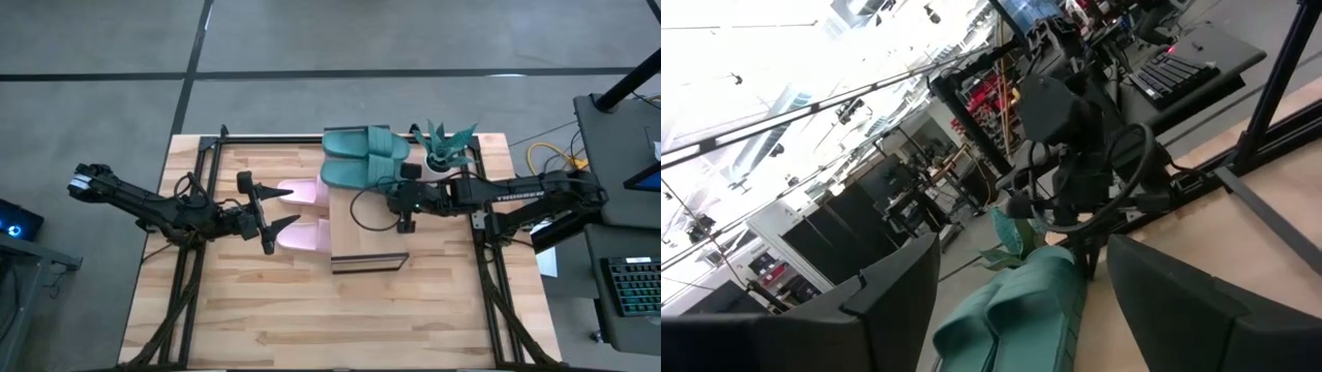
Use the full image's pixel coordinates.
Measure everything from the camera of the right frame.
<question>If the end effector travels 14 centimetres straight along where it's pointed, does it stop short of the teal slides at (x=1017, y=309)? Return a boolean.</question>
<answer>true</answer>
